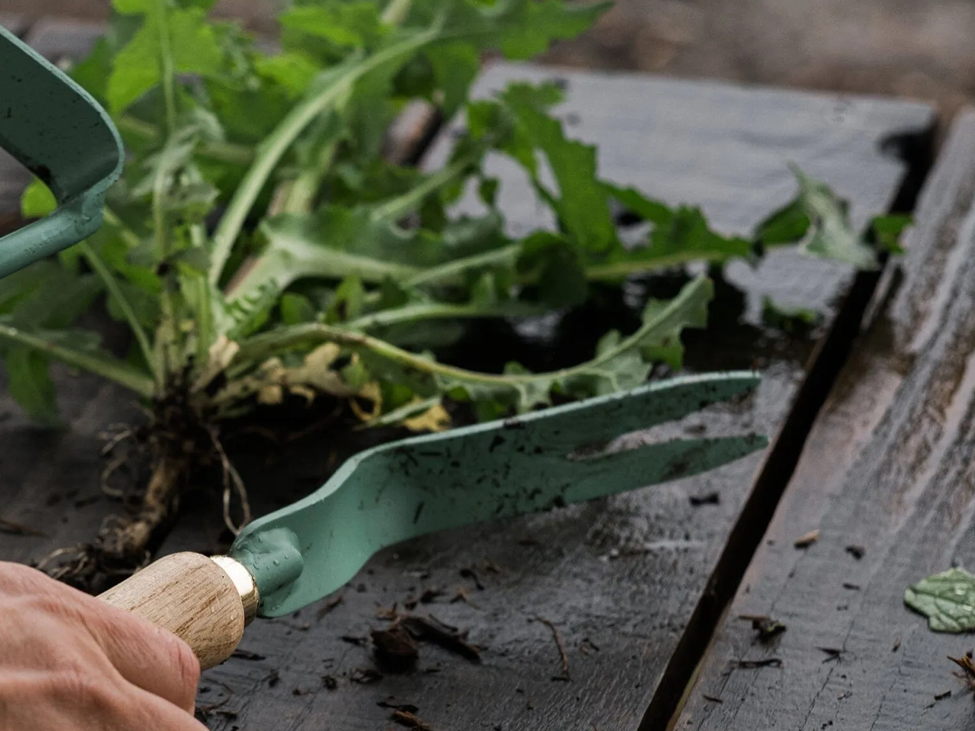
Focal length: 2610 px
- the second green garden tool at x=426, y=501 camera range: 29.7 inches.
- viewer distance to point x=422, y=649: 28.7 inches.
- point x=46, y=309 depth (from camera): 33.4 inches.
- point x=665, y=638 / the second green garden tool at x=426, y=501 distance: 3.1 inches.
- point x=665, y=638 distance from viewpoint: 28.9 inches.
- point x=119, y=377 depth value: 33.1 inches.
